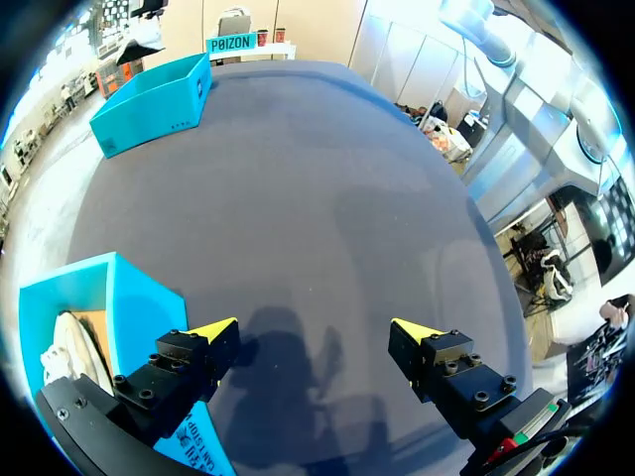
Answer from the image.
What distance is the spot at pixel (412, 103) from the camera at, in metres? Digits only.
2.130
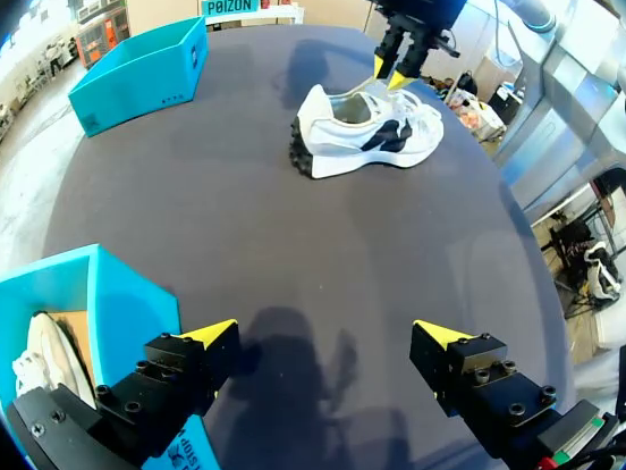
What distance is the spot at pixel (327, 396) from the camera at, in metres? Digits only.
0.210
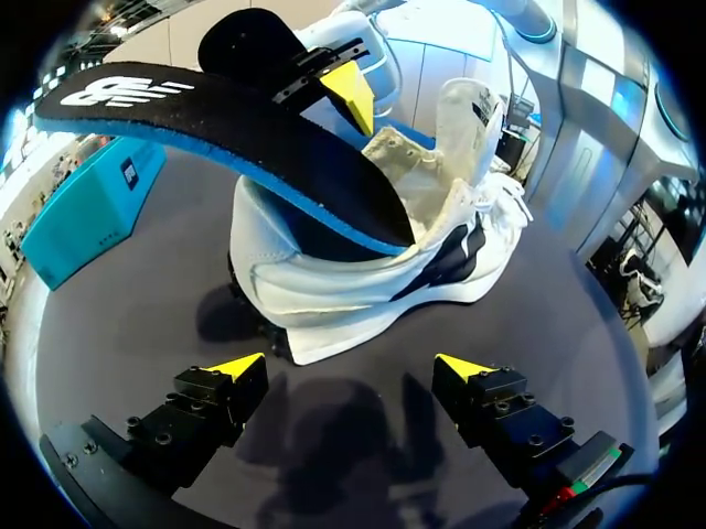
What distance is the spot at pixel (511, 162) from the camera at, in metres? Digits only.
1.825
